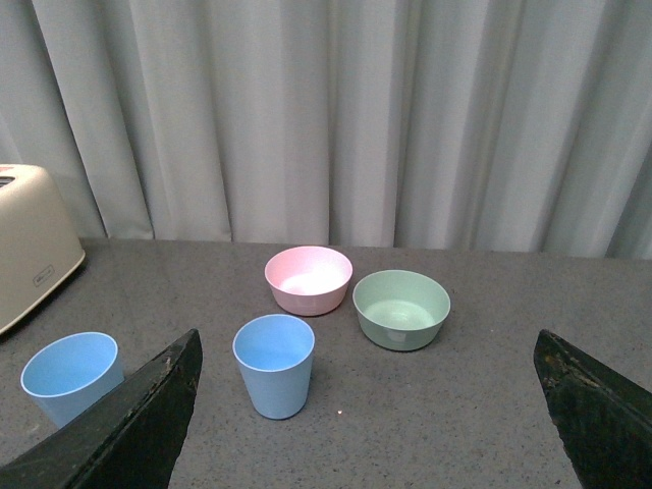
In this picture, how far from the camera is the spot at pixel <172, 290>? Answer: Approximately 0.599 metres.
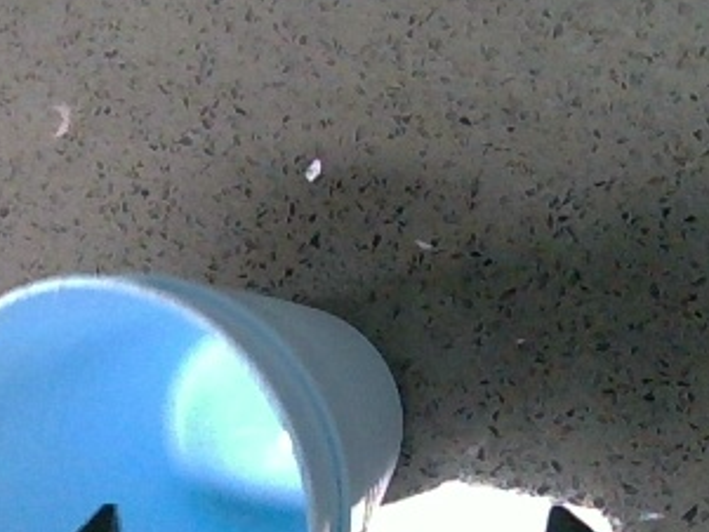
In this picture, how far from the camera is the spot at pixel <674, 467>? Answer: Approximately 0.213 metres.
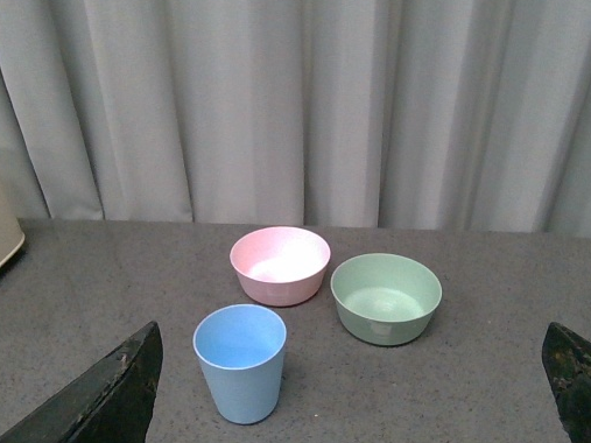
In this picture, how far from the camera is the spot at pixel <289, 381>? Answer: Approximately 0.449 metres.
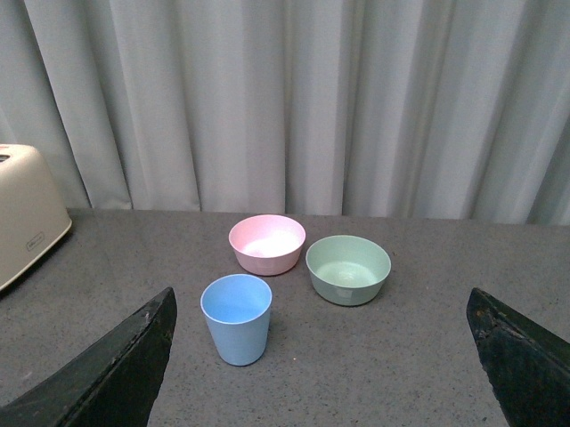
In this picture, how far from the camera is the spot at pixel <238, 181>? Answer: Approximately 0.682 metres.
